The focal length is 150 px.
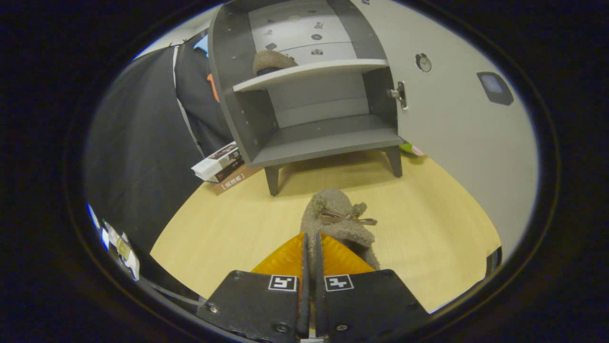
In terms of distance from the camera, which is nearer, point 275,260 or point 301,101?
point 275,260

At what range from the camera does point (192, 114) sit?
708 mm

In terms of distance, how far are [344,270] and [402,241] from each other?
0.641 ft

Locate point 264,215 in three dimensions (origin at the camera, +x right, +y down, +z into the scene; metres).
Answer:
(-0.107, 0.117, 0.346)

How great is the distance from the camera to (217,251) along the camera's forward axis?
0.841 feet

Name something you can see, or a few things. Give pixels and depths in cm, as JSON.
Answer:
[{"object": "shoe cabinet", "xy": [309, 95], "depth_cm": 49.0}, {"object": "counter", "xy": [228, 228], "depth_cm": 32.2}]

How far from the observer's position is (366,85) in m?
0.416

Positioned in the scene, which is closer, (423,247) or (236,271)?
(236,271)

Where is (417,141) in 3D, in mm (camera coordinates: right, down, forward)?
(197, -66, 220)

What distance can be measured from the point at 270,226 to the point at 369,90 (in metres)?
0.547

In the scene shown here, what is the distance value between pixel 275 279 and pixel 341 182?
349 mm

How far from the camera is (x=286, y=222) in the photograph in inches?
12.42

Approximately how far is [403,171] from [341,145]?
7.98 inches

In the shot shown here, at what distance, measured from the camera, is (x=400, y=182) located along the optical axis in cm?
33.4

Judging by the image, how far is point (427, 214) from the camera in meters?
0.229

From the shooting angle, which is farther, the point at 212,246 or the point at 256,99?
the point at 256,99

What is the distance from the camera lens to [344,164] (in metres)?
0.461

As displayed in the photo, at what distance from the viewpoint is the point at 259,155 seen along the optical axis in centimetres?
37.1
